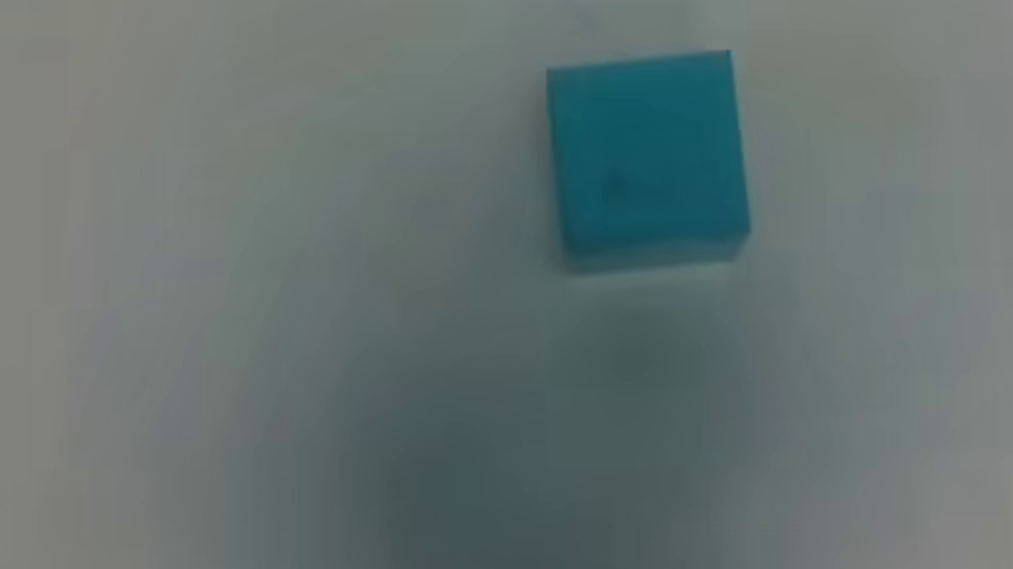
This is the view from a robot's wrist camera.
the blue block at pixel column 649, row 158 est. width: 1.5 in
